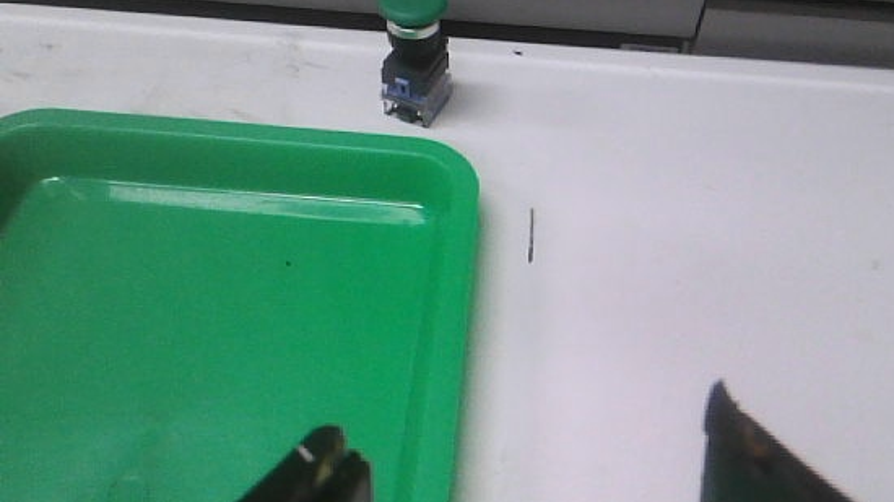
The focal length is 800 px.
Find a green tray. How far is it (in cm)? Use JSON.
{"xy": [221, 288], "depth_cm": 39.1}
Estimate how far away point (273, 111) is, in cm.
47.4
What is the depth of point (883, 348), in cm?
39.8
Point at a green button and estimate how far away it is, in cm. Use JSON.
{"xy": [410, 2], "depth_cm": 42.5}
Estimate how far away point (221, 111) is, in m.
0.470
